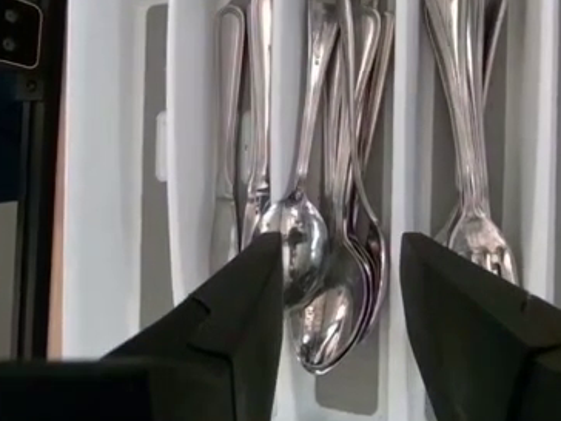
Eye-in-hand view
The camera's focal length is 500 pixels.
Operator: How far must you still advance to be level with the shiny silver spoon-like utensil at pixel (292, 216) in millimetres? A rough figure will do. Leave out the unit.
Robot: 138
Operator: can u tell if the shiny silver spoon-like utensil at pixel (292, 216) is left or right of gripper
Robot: left
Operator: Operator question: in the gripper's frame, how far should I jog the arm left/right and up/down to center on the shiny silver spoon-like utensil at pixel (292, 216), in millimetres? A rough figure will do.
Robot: 13 to the left; 55 down
